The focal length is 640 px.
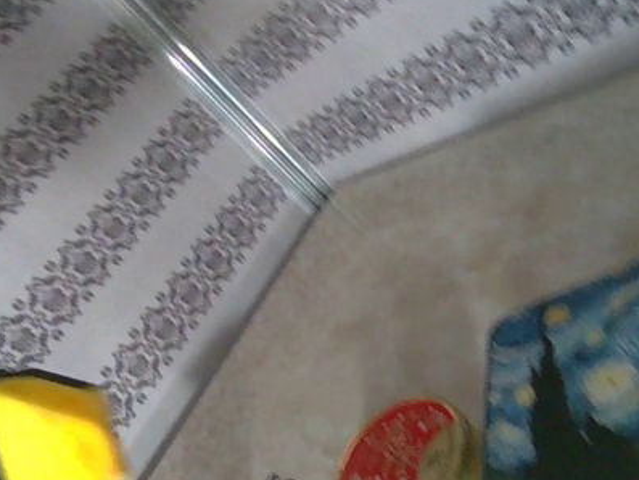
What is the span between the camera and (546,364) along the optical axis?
311mm

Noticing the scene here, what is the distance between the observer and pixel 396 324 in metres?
0.569

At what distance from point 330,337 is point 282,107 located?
14.84 inches

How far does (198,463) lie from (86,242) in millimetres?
311

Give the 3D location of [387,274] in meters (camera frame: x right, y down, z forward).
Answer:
(0.066, 0.036, 0.646)

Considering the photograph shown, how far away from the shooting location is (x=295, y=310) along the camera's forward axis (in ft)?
2.420

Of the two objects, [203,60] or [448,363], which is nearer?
[448,363]

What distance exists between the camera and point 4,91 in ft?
2.419

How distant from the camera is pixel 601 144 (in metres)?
0.550

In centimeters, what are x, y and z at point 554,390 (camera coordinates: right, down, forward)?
(10.7, 6.9, 29.6)

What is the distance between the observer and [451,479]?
34.7 cm

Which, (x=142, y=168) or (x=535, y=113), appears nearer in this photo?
(x=535, y=113)

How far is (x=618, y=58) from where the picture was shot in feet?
1.992

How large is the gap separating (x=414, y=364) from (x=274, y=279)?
1.431 ft

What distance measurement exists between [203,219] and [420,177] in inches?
11.90

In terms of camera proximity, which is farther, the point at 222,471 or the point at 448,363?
the point at 222,471

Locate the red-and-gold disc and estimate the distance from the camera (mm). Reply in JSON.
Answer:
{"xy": [404, 459], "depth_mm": 383}

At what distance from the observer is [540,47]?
637 millimetres
